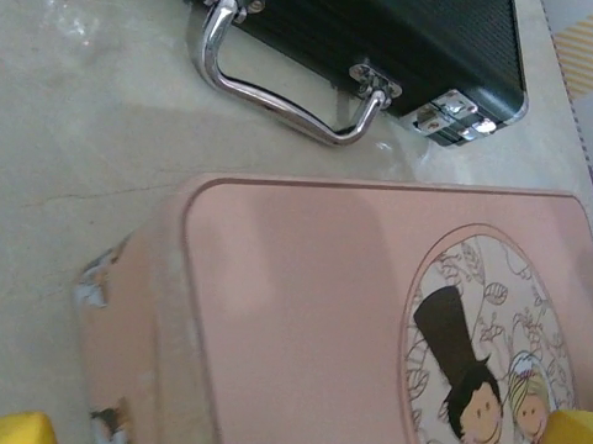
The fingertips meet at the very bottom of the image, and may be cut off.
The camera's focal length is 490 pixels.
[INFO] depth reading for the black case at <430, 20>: 24cm
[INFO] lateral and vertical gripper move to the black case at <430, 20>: right by 7cm, then up by 7cm
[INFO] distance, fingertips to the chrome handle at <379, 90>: 22cm
